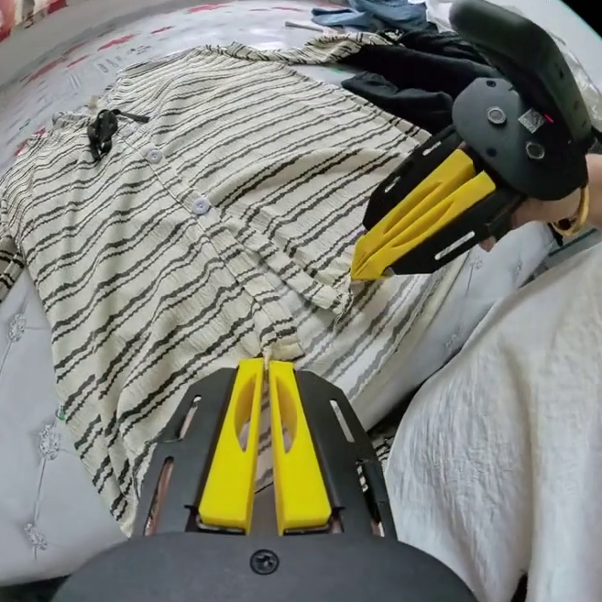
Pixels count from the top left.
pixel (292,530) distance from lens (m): 0.05
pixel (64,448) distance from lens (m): 0.14
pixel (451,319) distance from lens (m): 0.25
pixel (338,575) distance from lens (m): 0.03
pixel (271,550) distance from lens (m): 0.04
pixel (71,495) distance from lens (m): 0.13
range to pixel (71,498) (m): 0.12
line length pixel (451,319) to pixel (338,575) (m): 0.27
